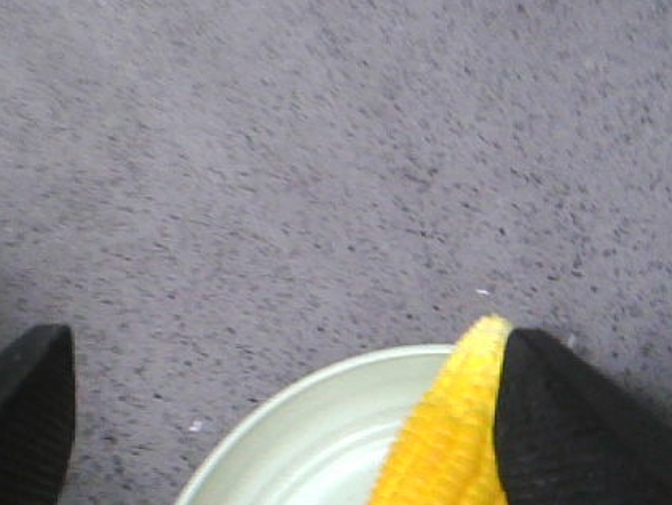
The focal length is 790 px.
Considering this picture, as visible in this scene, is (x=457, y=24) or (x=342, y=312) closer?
(x=342, y=312)

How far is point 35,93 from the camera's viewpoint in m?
0.426

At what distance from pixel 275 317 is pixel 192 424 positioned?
0.052m

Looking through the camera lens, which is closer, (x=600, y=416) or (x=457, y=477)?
(x=600, y=416)

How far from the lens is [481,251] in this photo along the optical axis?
0.313 meters

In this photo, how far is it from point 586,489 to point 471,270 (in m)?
0.216

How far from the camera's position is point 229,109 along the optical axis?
384 millimetres

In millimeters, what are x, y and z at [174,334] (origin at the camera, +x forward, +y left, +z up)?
(334, 68, -35)

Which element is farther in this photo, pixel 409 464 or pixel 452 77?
pixel 452 77

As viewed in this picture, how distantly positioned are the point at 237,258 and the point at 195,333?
1.44 inches

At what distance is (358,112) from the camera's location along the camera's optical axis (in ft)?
1.187

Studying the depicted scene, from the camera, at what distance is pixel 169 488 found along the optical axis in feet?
1.003

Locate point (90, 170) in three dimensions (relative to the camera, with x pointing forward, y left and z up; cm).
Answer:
(39.0, 12.3, 4.1)

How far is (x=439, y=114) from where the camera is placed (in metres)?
0.350

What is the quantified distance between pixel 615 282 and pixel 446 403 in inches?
3.59

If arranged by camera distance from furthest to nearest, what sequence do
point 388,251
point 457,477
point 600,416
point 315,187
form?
point 315,187 → point 388,251 → point 457,477 → point 600,416

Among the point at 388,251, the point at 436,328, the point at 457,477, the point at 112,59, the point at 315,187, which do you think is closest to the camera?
the point at 457,477

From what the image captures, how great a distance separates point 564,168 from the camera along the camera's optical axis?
32.1cm

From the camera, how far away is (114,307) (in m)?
0.349

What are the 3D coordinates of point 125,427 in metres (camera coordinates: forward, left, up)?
(0.322, 0.085, -0.070)

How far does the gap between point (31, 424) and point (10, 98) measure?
0.374 m

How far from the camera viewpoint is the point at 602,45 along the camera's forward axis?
34.4 cm

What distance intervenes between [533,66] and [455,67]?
0.034m
